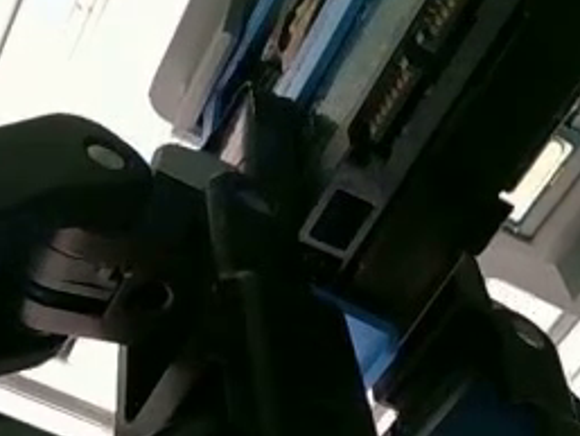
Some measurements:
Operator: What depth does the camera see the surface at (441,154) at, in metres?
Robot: 0.107
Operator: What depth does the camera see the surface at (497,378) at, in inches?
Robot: 4.5
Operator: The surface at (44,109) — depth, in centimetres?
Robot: 29.2
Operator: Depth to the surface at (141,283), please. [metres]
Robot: 0.110
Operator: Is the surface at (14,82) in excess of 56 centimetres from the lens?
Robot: No
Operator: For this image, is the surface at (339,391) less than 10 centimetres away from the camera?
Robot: Yes
